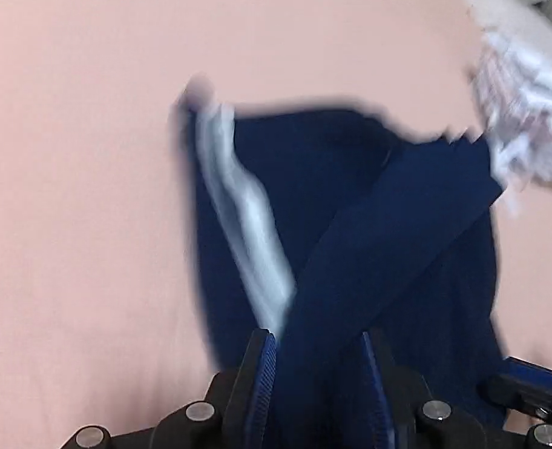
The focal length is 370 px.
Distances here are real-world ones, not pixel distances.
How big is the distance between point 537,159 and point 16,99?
1.678ft

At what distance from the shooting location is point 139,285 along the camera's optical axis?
0.581ft

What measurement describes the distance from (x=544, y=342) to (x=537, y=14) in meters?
1.020

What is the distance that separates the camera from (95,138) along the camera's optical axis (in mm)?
200

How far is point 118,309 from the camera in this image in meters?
0.168

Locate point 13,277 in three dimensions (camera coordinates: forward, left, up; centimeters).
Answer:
(15.1, 13.1, -2.4)

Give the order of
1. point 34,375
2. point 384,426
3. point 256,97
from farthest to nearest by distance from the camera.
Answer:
1. point 256,97
2. point 34,375
3. point 384,426

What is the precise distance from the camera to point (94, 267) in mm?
171

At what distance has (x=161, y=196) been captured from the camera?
0.202m

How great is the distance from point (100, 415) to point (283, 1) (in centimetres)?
37.5

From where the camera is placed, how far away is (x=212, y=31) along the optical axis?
274 millimetres

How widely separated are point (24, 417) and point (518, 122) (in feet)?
1.619

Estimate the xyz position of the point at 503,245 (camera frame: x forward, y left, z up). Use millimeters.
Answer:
(308, -214, -18)

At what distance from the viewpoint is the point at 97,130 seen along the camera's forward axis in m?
0.202

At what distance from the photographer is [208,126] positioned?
0.227 metres

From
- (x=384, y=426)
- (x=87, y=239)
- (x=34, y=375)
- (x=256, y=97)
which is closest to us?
(x=384, y=426)

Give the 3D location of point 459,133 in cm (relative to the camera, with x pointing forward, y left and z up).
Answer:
(35.9, -19.4, 10.1)

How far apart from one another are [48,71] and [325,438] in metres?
0.268

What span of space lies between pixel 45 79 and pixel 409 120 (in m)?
0.304

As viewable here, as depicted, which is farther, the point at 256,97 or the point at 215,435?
the point at 256,97

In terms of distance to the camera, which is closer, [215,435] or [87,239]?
[215,435]

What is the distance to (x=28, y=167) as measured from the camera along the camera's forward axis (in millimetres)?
175

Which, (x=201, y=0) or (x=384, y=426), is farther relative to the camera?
(x=201, y=0)
